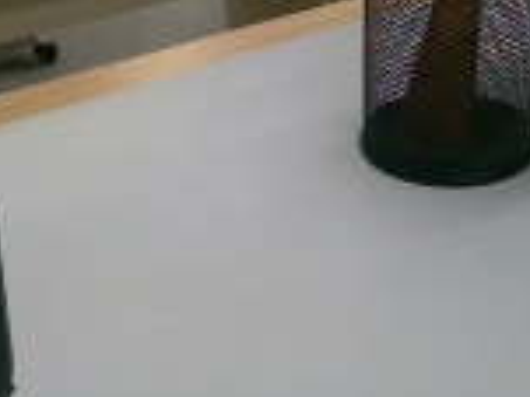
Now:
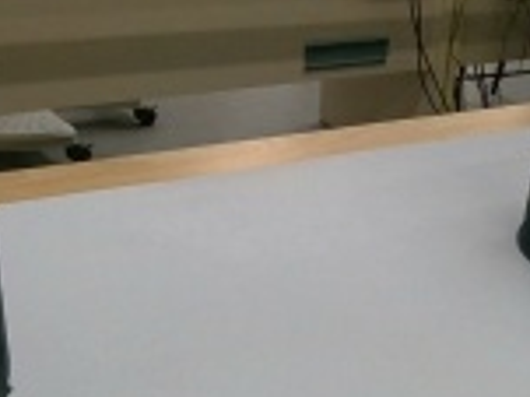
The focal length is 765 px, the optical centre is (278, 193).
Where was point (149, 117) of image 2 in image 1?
[50, 53]
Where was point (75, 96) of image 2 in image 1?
out of view
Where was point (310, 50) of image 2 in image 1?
out of view
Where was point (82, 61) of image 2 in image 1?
out of view
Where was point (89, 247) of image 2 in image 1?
out of view
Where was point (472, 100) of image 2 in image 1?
out of view
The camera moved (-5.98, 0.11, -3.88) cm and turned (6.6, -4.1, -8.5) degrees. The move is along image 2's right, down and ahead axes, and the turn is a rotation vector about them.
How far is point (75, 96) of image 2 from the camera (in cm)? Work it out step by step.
Same point in image 1: out of view, so can't triangulate
Depth ≈ 147.7 cm
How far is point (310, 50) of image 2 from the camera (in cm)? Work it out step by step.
Same point in image 1: out of view, so can't triangulate
Depth ≈ 163.8 cm
